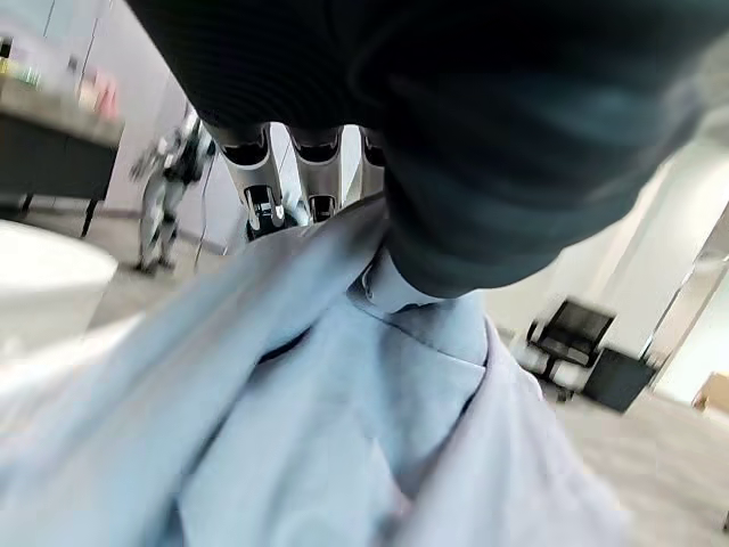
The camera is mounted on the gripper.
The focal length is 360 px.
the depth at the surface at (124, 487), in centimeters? 7.6 centimeters
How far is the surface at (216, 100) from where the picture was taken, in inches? 3.1 inches
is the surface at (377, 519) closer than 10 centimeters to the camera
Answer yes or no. yes
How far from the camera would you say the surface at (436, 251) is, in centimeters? 8.0 centimeters
